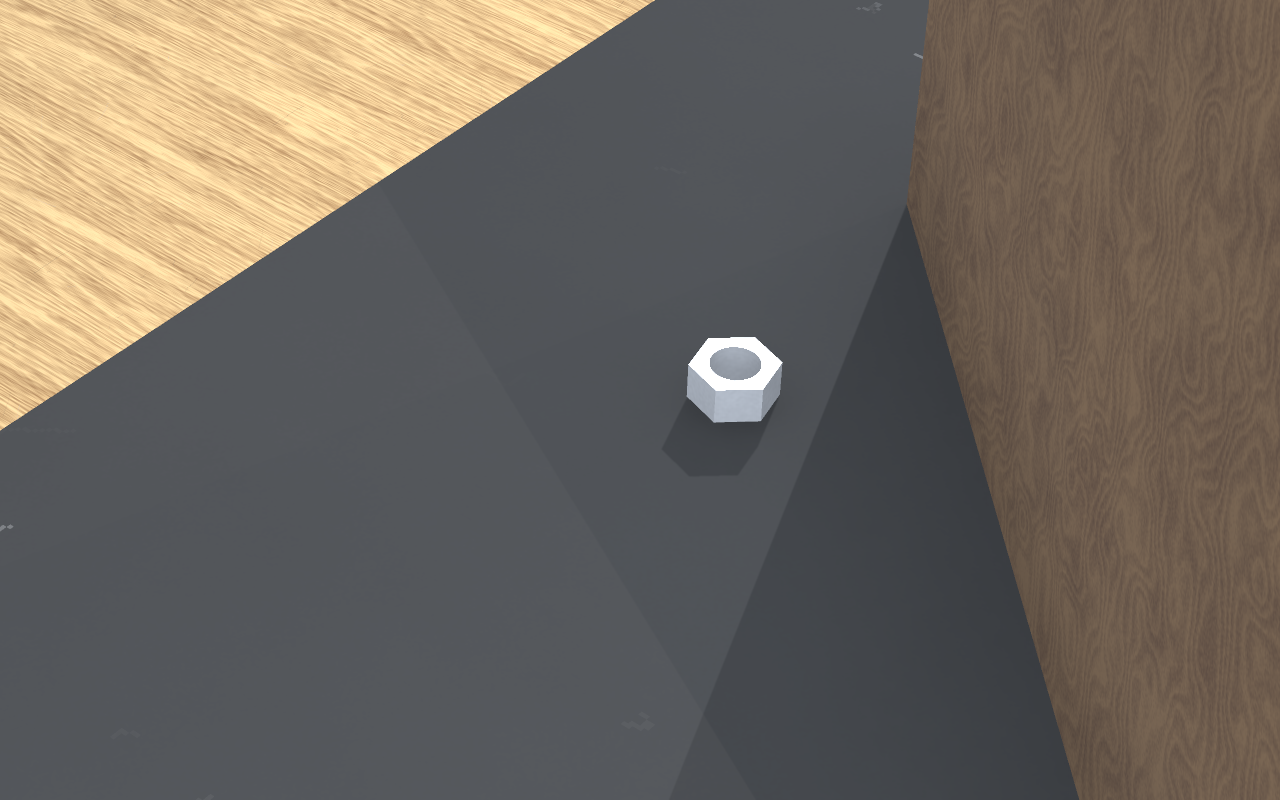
| the nut at 734,379 observed depth | 449 millimetres |
| farther object (the point at 678,14 | the point at 979,366) | the point at 678,14 |
| the point at 757,666 range from camera | 401 millimetres |
| depth of the point at 1035,474 | 401 millimetres |
| camera range to the point at 989,108 | 420 millimetres |
| distance camera to the point at 1210,12 | 310 millimetres |
| the nut at 734,379 ↔ the point at 979,366 distance | 40 millimetres |
